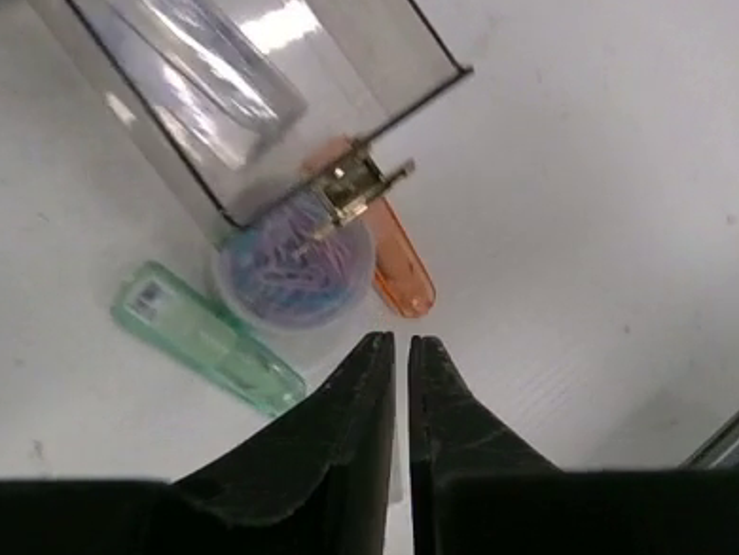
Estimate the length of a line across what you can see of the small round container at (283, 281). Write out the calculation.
Actual span ≈ 5.7 cm
Edge pixels: (236, 313), (364, 225)
Apparent span = √((364 - 236)² + (313 - 225)²) = 155 px
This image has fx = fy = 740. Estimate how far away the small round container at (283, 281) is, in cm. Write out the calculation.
Depth = focal length × actual span / apparent span = 740 × 5.7 / 155 = 27.2 cm
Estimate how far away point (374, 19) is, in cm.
34.4
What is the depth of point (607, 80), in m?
0.382
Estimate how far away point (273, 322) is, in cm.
27.0
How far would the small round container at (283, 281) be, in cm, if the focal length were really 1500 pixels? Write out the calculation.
Depth = focal length × actual span / apparent span = 1500 × 5.7 / 155 = 55.2 cm
